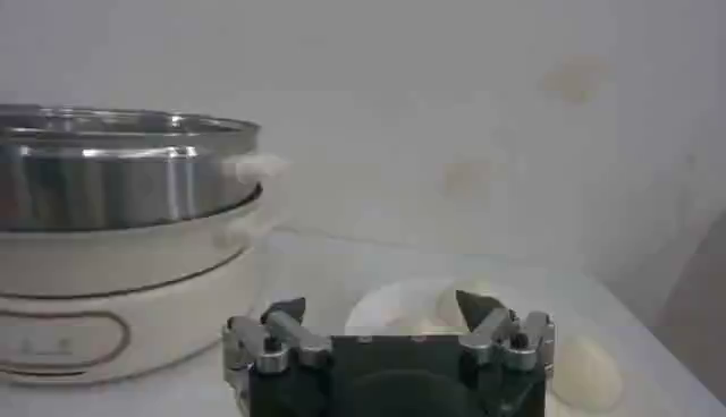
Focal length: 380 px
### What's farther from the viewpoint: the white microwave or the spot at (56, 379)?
I can't see the white microwave here.

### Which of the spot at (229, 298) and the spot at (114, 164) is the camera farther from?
the spot at (229, 298)

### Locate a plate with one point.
(397, 307)

